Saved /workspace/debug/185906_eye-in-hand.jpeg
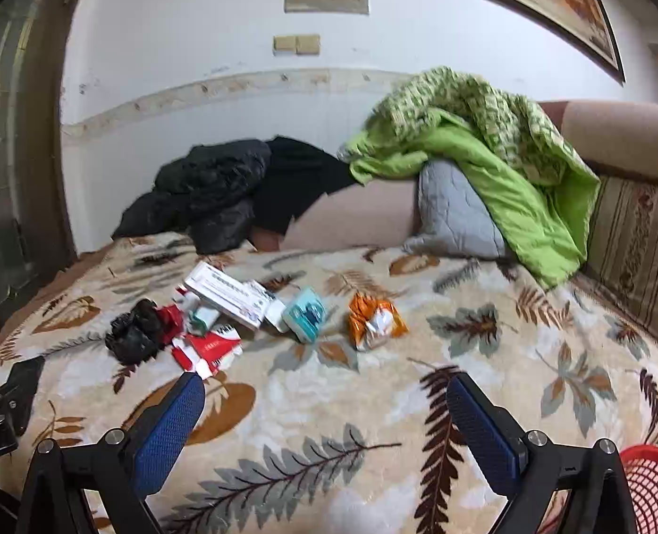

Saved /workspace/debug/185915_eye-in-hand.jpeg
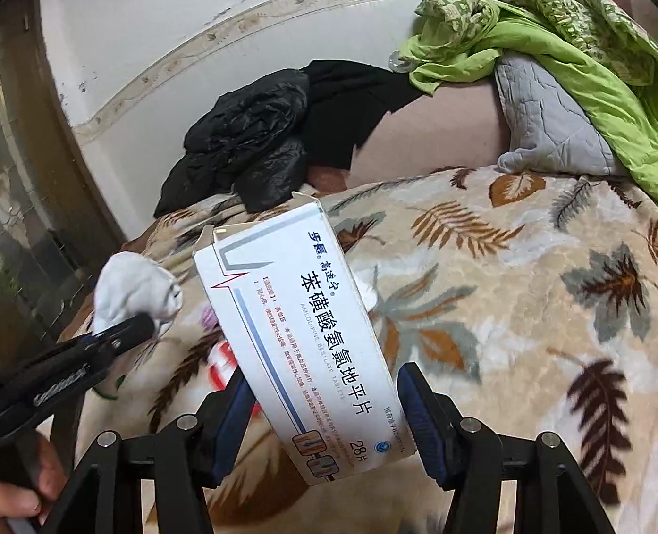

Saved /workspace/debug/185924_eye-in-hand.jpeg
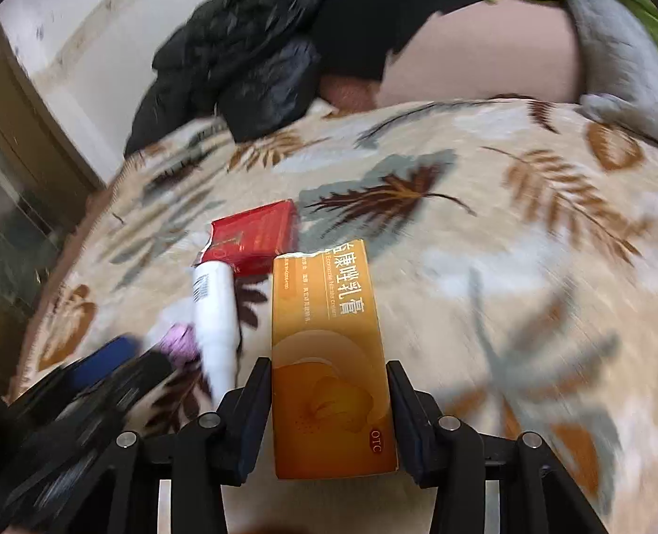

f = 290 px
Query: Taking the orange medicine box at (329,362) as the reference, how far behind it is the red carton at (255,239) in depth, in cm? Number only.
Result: 9.6
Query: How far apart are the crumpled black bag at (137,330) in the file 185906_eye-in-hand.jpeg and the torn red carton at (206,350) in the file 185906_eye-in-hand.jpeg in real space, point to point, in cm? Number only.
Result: 9.9
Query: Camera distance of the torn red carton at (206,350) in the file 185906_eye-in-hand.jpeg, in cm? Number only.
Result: 31.6
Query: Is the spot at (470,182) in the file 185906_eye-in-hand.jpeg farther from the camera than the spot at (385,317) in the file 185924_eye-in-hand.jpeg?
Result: Yep
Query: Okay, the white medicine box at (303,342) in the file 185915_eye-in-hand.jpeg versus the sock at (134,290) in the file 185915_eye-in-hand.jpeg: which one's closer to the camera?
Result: white medicine box
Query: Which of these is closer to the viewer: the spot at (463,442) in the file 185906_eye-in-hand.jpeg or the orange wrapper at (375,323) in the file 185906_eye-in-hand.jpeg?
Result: spot at (463,442) in the file 185906_eye-in-hand.jpeg
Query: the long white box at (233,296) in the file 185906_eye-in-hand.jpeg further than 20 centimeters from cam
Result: Yep
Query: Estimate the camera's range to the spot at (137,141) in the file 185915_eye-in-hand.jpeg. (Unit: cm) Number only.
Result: 85.5
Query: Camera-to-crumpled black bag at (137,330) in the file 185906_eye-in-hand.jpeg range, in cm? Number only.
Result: 30.1
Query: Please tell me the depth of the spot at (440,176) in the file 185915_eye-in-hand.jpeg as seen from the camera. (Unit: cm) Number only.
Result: 51.9
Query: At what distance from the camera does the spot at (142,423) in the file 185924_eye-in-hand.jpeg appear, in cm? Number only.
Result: 15.4
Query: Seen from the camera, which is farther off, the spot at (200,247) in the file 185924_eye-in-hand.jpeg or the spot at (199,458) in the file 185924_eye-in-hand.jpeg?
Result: spot at (200,247) in the file 185924_eye-in-hand.jpeg
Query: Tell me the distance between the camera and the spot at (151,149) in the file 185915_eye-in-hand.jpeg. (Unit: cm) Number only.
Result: 87.8
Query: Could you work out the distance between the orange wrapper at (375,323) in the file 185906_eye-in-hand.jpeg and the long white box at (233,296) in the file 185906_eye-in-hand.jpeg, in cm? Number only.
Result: 18.3
